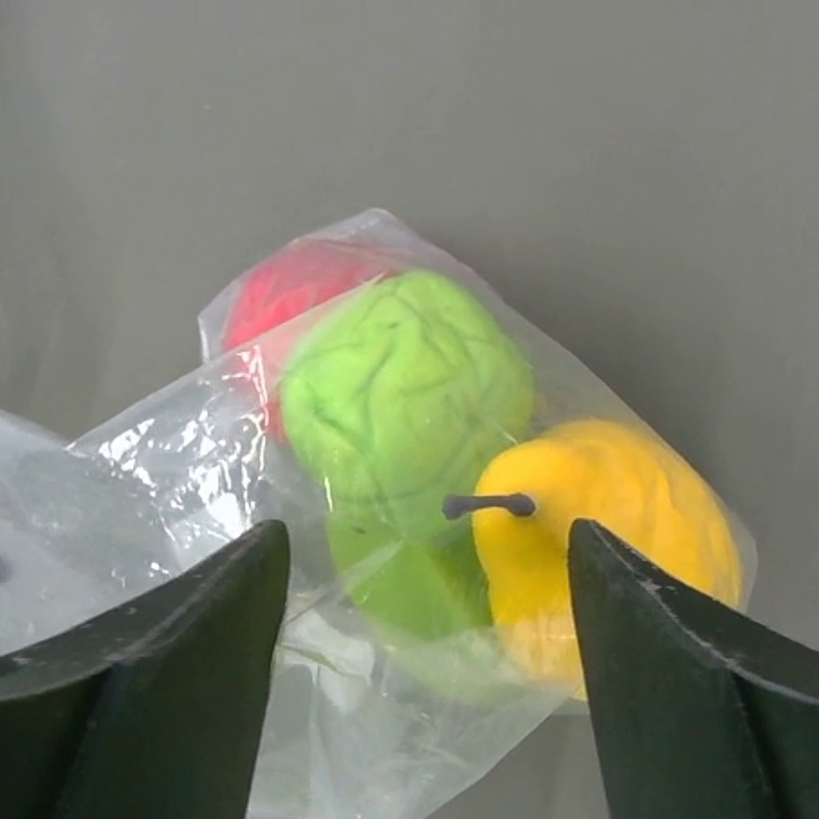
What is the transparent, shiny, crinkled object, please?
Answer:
A clear plastic bag
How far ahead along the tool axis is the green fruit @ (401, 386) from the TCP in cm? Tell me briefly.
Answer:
Looks like 4 centimeters.
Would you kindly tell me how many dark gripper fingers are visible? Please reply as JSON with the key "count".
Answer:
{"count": 2}
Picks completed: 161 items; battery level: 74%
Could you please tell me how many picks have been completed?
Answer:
161 items have been picked so far.
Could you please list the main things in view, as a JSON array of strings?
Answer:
["clear plastic bag", "yellow pear-shaped object", "green cabbage-like object", "red object", "dark gripper fingers", "grey surface"]
